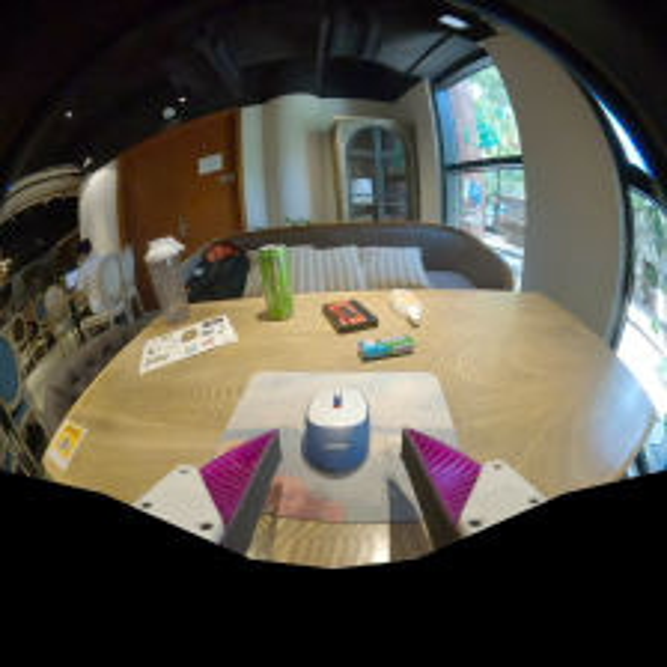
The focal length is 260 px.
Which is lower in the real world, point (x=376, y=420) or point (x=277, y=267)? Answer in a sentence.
Point (x=376, y=420) is lower.
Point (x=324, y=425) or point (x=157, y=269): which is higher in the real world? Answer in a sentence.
It's point (x=157, y=269).
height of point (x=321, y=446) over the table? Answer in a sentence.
It's 3.1 centimeters up.
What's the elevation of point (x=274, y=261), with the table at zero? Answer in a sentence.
It's 12.3 centimeters up.
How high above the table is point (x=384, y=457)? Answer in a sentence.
Its height is 0.0 centimeters.
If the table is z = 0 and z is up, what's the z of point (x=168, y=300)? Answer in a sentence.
It's 6.2 centimeters up.
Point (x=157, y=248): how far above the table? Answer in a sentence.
It's 19.4 centimeters up.
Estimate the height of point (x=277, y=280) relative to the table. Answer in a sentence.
It's 8.6 centimeters up.
